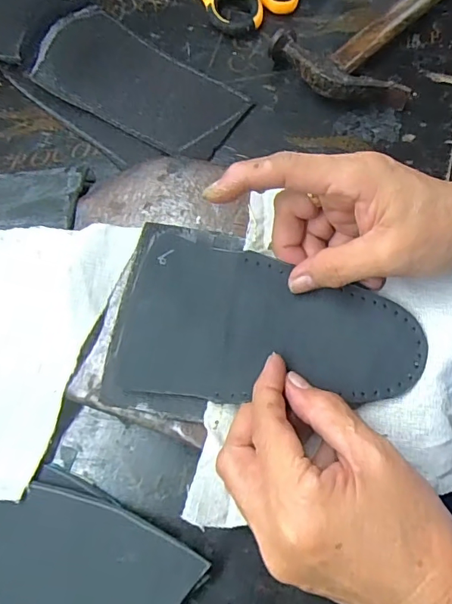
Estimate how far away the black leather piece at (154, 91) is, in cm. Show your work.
Opposite edges: (46, 35), (223, 141)
Real size ≈ 16.0 cm
Apparent size = √((223 - 46)² + (141 - 35)²) = 206 px
Focal length ≈ 460 px
Distance from the camera = focal length × real size / apparent size = 460 × 16.0 / 206 = 35.7 cm
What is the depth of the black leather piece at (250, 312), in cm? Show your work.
Opposite edges: (123, 310), (428, 344)
Real size ≈ 17.8 cm
Apparent size = √((428 - 123)² + (344 - 310)²) = 307 px
Distance from the camera = focal length × real size / apparent size = 460 × 17.8 / 307 = 26.7 cm
